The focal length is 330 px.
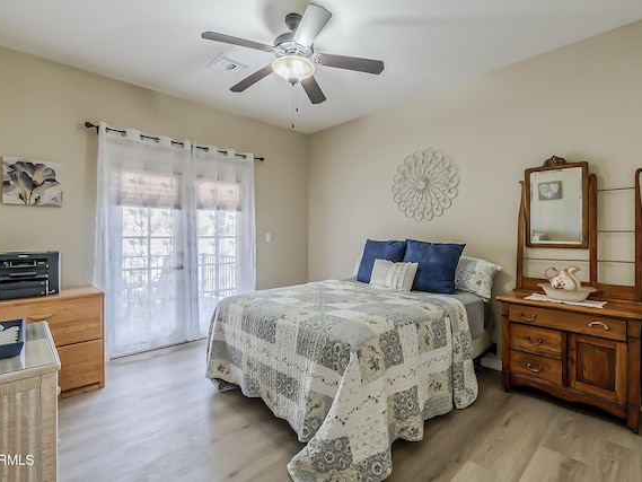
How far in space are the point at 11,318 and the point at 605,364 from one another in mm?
3910

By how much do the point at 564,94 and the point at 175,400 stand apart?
3.81 m

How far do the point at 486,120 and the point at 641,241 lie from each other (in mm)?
1528

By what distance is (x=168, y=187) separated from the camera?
3385 mm

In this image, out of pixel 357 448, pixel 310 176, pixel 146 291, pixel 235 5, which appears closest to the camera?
pixel 357 448

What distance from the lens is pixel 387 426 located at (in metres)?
1.69

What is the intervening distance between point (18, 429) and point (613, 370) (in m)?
2.96

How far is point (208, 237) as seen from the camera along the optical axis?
370cm

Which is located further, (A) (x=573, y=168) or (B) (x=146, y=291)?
(B) (x=146, y=291)

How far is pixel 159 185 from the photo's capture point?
333cm

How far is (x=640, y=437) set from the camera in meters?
1.96

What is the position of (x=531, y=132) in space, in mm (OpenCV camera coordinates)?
(1791, -921, 2806)

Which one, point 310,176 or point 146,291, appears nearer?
point 146,291

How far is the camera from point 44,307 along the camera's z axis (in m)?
2.29

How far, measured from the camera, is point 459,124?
325 centimetres

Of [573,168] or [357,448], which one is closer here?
[357,448]

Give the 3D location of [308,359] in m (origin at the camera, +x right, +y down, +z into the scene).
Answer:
(-0.07, 0.66, 1.80)

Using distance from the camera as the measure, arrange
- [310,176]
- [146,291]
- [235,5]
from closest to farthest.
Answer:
[235,5] → [146,291] → [310,176]

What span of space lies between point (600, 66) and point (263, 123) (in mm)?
3384

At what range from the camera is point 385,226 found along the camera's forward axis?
389cm

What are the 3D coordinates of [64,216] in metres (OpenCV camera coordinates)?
(-2.27, -0.22, 2.83)

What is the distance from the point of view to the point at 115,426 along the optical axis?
200 centimetres

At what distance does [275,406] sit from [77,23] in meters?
2.94
